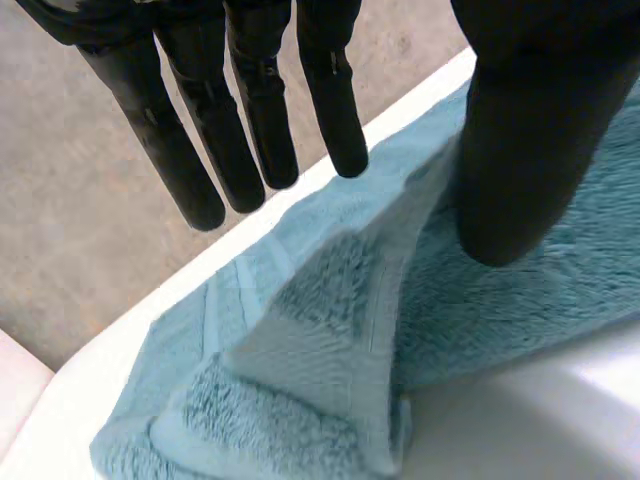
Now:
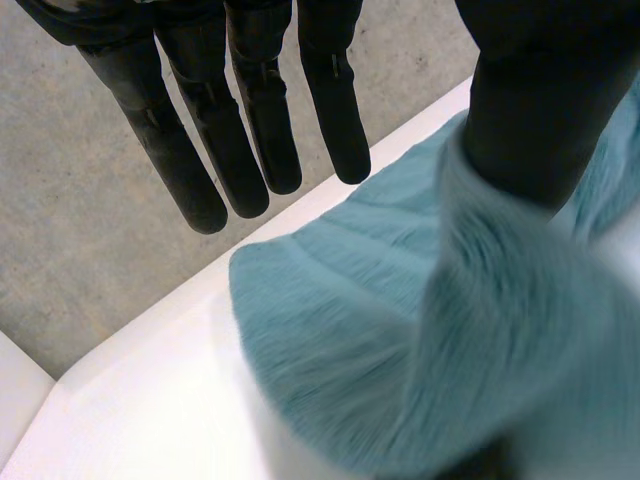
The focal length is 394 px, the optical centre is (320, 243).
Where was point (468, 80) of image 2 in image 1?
[455, 64]
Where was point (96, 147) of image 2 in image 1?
[78, 146]
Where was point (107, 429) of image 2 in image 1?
[93, 422]
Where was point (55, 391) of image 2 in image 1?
[53, 383]
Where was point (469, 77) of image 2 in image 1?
[455, 61]
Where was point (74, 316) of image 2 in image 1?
[69, 311]
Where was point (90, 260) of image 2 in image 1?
[80, 256]
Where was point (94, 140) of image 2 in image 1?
[76, 139]
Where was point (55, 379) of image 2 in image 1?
[54, 371]
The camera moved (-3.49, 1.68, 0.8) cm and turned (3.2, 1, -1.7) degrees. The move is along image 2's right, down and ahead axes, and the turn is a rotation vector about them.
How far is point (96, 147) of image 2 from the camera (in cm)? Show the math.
Match in image 1: (78, 146)
Lens distortion: small
Without the rotation = (78, 146) rotated by (-3.2, -1, 1.7) degrees = (74, 161)
Disparity in x = 74 - 96 = -22 px
Pixels from centre = 74 - 320 = -246 px
Depth = (focal length * move right - pixels from centre * move ahead) / disparity = (394 * (-3.49) - (-246) * 0.8) / (-22) = (-1375.06 - (-196.8)) / (-22) = -1178.26 / (-22) = 53.6 cm
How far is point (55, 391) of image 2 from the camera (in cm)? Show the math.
Match in image 1: (53, 383)
Lens distortion: small
Without the rotation = (53, 383) rotated by (-3.2, -1, 1.7) degrees = (32, 402)
Disparity in x = 32 - 55 = -23 px
Pixels from centre = 32 - 320 = -288 px
Depth = (focal length * move right - pixels from centre * move ahead) / disparity = (394 * (-3.49) - (-288) * 0.8) / (-23) = (-1375.06 - (-230.4)) / (-23) = -1144.66 / (-23) = 49.8 cm
